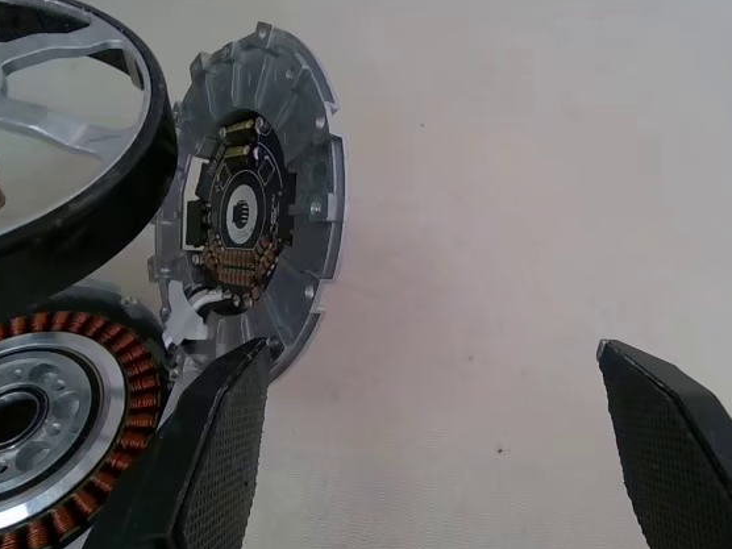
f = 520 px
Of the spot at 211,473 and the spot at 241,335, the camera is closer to the spot at 211,473.
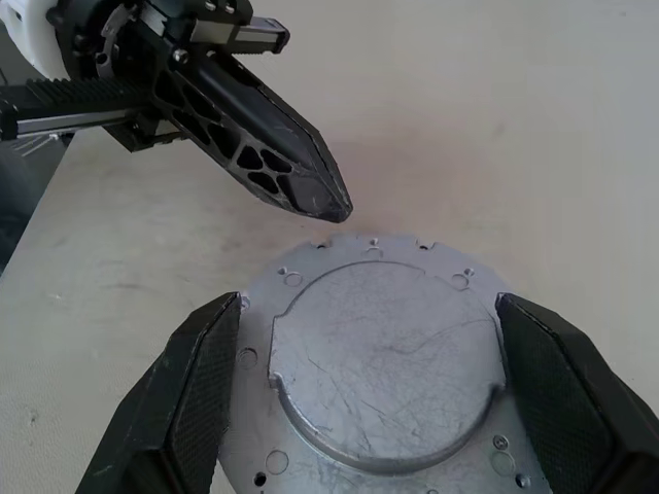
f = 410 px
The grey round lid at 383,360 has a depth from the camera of 9.1 cm.
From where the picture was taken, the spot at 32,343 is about 13.2 cm away.
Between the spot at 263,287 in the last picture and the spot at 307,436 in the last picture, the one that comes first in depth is the spot at 307,436 in the last picture.
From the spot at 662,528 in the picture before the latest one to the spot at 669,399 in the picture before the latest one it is 1.8 cm.
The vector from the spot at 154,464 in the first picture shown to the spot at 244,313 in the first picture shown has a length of 5.2 cm.
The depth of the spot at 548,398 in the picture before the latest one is 12.9 cm.
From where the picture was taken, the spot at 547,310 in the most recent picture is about 8.8 cm away.
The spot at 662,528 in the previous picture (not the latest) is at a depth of 7.0 cm.
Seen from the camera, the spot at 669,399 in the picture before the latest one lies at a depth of 7.0 cm.
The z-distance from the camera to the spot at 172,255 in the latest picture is 15.1 cm.
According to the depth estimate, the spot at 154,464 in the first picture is 6.0 cm from the camera.
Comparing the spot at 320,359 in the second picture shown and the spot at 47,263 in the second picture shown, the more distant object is the spot at 47,263 in the second picture shown.
